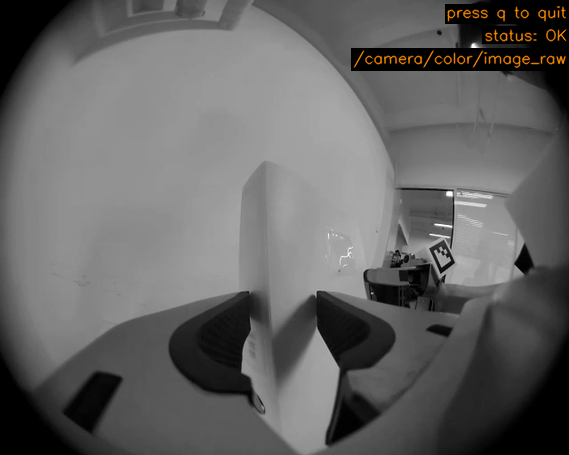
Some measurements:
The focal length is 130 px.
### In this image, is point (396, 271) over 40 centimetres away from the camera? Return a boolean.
false

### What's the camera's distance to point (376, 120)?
157.5 centimetres or so.

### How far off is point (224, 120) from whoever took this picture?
Roughly 34.4 centimetres from the viewpoint.

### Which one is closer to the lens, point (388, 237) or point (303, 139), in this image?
Should be point (303, 139).

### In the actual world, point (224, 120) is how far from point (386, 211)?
About 186.7 centimetres, straight-line.

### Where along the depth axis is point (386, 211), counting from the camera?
It's roughly 146.7 centimetres from the lens.

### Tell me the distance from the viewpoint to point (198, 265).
Somewhere near 36.8 centimetres.

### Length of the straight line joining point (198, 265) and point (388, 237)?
Best guess: 175.9 centimetres.

